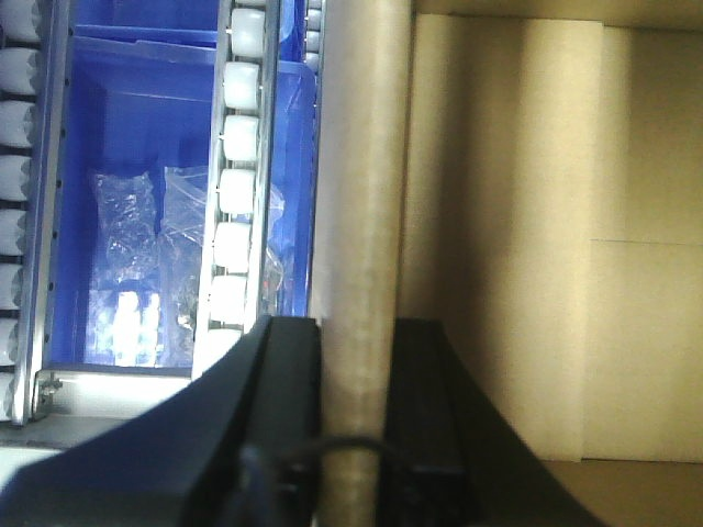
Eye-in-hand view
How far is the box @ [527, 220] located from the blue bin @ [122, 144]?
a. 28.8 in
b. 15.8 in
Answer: a
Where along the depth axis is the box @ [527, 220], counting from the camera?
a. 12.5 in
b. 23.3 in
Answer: a
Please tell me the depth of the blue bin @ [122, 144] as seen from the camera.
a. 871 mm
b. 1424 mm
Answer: a
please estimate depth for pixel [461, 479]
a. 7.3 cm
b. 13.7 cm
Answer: a
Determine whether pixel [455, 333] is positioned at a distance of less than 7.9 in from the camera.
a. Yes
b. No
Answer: b
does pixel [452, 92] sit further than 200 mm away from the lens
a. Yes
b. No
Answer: a
